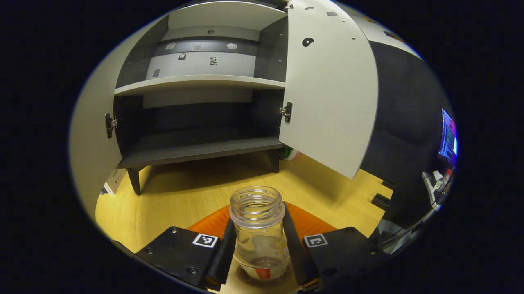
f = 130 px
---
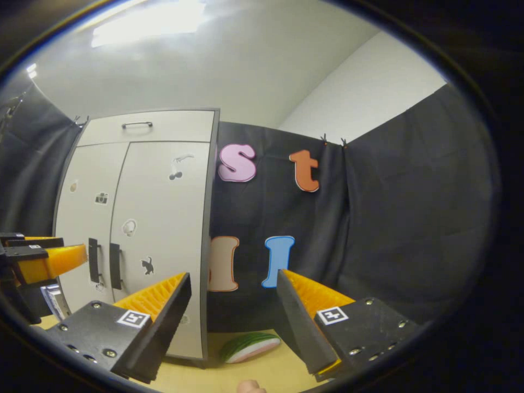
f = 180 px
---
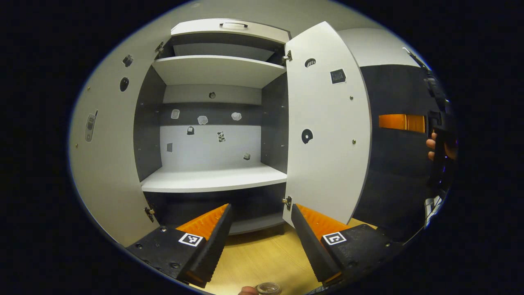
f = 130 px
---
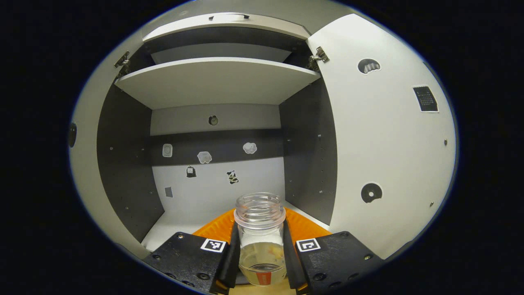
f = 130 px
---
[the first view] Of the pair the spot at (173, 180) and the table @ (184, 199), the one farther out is the spot at (173, 180).
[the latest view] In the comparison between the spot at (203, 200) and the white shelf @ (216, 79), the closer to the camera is the white shelf @ (216, 79).
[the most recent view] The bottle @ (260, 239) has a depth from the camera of 8 cm.
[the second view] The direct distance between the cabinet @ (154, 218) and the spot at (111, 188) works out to 17 cm.
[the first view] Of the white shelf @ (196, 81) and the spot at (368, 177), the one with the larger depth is the spot at (368, 177).
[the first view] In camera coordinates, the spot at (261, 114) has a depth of 47 cm.
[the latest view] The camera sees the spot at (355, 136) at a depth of 19 cm.
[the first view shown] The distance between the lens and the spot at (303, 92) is 27 cm.
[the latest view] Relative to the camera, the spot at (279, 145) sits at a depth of 47 cm.
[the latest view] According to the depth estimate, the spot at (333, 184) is 25 cm from the camera.
